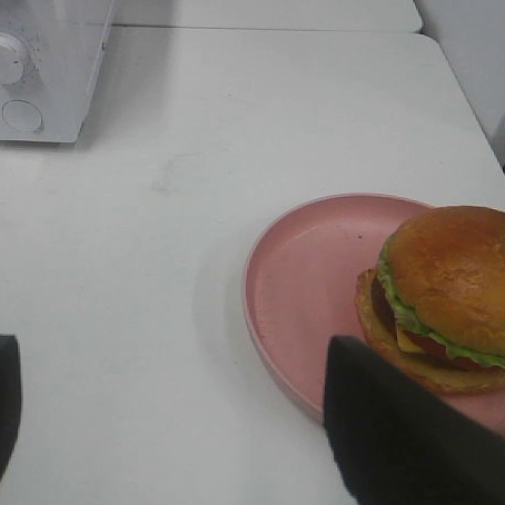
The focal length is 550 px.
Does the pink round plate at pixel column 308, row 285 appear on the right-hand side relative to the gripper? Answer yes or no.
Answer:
Yes.
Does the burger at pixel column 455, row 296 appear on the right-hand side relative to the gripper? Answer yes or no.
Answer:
Yes.
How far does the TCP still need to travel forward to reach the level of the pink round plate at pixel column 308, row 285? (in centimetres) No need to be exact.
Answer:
27 centimetres.
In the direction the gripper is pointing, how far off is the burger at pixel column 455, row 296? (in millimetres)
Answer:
176 millimetres.
